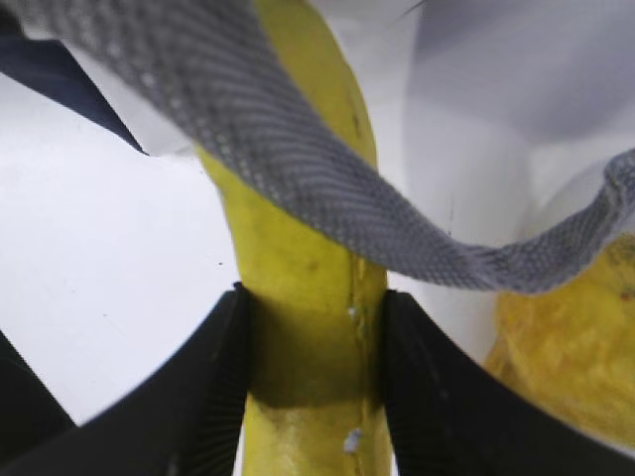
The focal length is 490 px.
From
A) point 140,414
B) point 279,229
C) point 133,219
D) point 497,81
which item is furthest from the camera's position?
point 133,219

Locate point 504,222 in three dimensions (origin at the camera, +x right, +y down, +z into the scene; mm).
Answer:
(76, 1, 201)

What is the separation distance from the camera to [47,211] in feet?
0.83

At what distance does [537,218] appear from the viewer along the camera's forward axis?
198 millimetres

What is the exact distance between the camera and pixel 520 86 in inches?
7.55

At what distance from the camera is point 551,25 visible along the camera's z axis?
0.19m

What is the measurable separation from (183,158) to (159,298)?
0.236ft

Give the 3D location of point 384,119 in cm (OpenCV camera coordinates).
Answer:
(2.7, -4.2, 20.5)

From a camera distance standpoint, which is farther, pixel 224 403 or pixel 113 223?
pixel 113 223

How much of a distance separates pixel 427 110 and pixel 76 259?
0.19 metres

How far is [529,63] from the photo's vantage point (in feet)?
0.62

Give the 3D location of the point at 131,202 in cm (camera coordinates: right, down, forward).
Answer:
(-9.2, -0.8, 23.8)

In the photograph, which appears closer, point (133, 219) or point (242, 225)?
point (242, 225)

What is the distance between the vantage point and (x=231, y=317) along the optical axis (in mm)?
99

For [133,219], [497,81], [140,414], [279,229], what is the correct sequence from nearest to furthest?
[140,414] < [279,229] < [497,81] < [133,219]

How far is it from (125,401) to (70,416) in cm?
23.6

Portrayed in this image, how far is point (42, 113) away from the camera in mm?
243

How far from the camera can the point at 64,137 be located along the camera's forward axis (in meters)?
0.24

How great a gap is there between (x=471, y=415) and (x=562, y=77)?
6.38 inches

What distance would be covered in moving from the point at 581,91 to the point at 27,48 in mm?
245

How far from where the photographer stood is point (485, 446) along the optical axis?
0.200 ft

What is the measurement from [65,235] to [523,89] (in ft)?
0.74

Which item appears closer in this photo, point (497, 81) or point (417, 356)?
point (417, 356)
